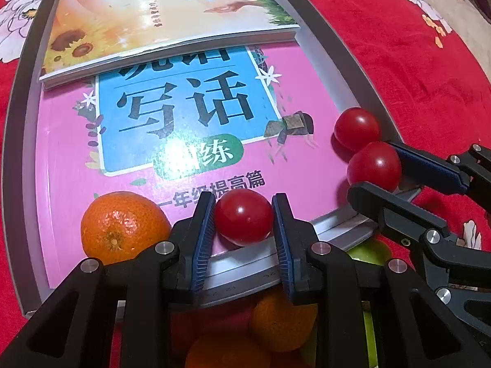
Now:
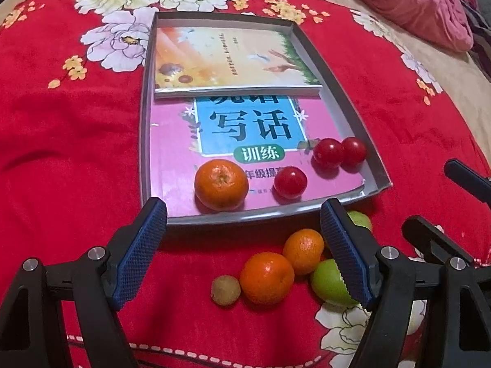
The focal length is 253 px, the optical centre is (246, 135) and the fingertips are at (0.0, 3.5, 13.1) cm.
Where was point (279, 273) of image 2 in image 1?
out of view
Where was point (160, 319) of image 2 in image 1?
out of view
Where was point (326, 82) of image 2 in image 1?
[304, 20]
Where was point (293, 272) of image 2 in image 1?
[265, 365]
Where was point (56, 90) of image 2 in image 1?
out of view
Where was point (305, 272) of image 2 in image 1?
[291, 348]
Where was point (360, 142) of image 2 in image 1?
[369, 115]
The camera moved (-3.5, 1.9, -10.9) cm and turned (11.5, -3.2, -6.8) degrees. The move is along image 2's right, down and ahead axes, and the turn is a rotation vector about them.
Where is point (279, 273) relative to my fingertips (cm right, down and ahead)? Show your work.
Same point in image 1: out of view, so can't triangulate
Depth by eye ≈ 15.9 cm
Right of the camera ≈ 2.4 cm
Down from the camera ≈ 9.8 cm
Offset = (right, down, depth) - fingertips = (2.4, 9.8, 15.9) - (0.0, 3.5, 13.1) = (2.4, 6.3, 2.8) cm
Would the fingertips close on that exact spot? no
